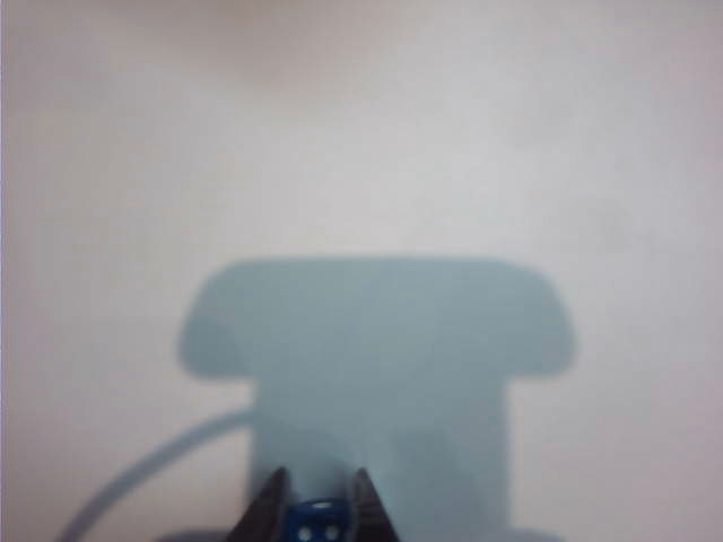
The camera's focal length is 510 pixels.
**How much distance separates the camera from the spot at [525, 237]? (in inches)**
About 4.4in.

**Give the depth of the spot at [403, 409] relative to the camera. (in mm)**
It's roughly 107mm from the lens.

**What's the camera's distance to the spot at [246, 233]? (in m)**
Around 0.113m.

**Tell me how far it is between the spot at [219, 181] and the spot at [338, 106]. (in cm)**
Somewhere around 3.2cm.

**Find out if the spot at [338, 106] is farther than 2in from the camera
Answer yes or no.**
yes

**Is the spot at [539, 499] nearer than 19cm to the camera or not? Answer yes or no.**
yes

